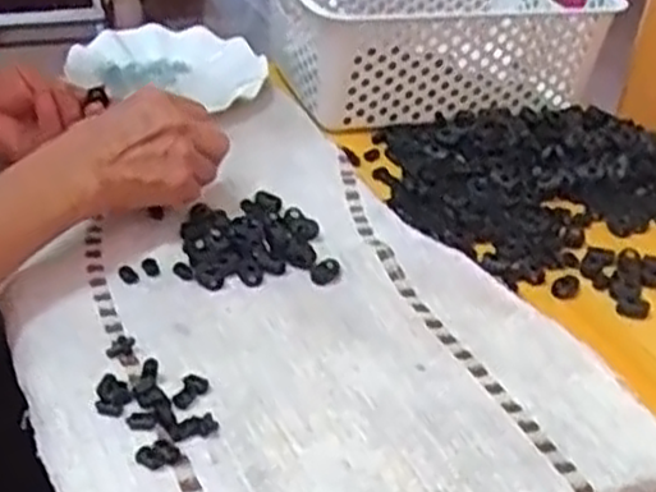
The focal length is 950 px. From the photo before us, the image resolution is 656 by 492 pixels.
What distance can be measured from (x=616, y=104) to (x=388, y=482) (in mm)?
542

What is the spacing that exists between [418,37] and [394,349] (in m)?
0.326

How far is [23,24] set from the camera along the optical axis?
192.6 centimetres

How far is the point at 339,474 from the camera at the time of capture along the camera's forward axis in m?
0.508

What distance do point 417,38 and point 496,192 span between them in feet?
0.506

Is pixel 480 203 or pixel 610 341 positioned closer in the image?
pixel 610 341

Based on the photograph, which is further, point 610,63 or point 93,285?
point 610,63

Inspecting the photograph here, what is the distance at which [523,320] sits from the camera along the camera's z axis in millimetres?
631

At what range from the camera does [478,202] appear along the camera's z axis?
74.6 cm

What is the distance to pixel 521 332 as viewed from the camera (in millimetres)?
622

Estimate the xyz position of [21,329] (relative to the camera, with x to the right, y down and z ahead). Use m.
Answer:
(-0.192, 0.052, 0.585)

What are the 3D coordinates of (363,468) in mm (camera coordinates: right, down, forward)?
(20, 122, 515)

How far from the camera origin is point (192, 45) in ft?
2.991

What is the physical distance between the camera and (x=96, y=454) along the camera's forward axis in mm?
502

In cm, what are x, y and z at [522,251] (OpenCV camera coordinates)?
(14.3, 0.4, 70.6)

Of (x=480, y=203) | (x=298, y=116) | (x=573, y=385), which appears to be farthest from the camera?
(x=298, y=116)

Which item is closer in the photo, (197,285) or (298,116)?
(197,285)

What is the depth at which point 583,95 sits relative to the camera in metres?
0.906

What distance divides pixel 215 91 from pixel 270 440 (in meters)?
0.476

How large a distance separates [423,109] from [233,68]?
0.199m

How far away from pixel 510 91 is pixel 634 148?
0.130 m

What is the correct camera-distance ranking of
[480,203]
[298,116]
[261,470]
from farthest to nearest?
[298,116]
[480,203]
[261,470]

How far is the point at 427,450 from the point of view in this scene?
1.748 feet
